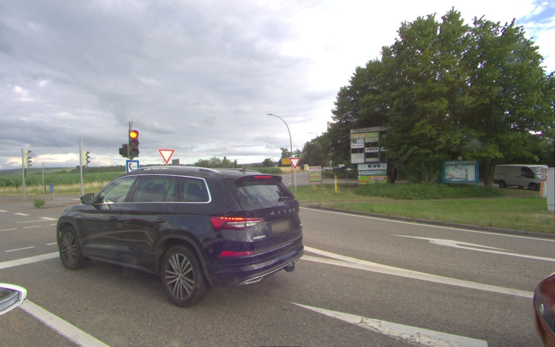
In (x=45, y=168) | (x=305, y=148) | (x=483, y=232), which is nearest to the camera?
(x=483, y=232)

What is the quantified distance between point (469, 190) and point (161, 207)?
69.4ft

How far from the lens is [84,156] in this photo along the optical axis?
17682 millimetres

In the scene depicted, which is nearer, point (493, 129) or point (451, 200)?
point (451, 200)

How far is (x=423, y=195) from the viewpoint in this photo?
59.6 feet

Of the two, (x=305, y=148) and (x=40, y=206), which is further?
(x=305, y=148)

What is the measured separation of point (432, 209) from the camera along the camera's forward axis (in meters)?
12.6

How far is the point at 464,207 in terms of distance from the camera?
1327 centimetres

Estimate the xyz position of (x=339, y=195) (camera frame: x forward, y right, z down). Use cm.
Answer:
(1965, 427, 112)

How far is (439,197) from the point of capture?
18217mm

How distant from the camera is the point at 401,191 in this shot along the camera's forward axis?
1857 centimetres

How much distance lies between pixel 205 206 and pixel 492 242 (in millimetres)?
7135

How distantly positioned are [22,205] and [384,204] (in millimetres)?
20920

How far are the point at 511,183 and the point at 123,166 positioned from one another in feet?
96.1

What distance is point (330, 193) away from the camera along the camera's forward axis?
2156 centimetres

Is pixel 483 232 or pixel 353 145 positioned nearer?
pixel 483 232

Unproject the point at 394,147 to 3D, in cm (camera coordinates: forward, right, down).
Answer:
(2136, 875, -229)

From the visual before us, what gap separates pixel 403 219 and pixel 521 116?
1331 centimetres

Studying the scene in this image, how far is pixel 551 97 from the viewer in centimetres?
1759

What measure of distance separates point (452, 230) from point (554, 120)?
554 inches

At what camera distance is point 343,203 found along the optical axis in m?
14.6

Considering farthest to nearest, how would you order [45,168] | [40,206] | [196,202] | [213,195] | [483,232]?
[45,168] → [40,206] → [483,232] → [196,202] → [213,195]

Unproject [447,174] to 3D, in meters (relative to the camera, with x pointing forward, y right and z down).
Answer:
(19.95, 11.89, -0.30)
